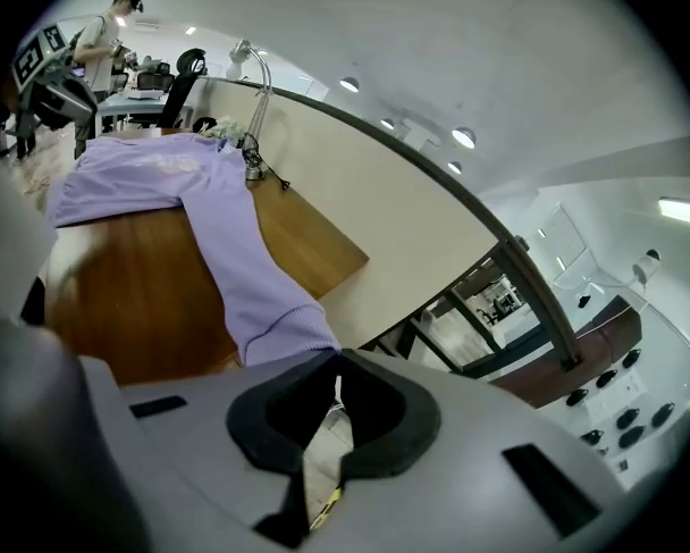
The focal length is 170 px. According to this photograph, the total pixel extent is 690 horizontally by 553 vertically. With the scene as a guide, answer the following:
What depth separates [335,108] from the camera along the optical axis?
368mm

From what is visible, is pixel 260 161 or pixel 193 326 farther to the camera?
pixel 260 161

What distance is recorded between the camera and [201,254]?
0.693 ft

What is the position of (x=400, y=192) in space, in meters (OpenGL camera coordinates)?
(0.128, 0.193, -0.360)

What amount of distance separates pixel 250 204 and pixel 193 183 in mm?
149

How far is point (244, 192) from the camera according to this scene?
1.086ft

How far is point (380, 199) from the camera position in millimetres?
388

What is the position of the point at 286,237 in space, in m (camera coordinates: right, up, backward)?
(-0.121, 0.080, -0.338)

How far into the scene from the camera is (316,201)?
0.48 metres

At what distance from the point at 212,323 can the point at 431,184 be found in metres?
0.46

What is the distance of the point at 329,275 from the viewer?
1.099 ft

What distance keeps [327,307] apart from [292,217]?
33.7 centimetres

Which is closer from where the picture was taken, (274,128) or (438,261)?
(438,261)

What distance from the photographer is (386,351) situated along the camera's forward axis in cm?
67.8

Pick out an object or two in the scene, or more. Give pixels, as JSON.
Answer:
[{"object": "sleeve", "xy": [235, 249]}]

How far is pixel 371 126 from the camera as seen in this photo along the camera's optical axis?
34.8cm

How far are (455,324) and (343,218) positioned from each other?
246.3 centimetres

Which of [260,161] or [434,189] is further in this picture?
[260,161]
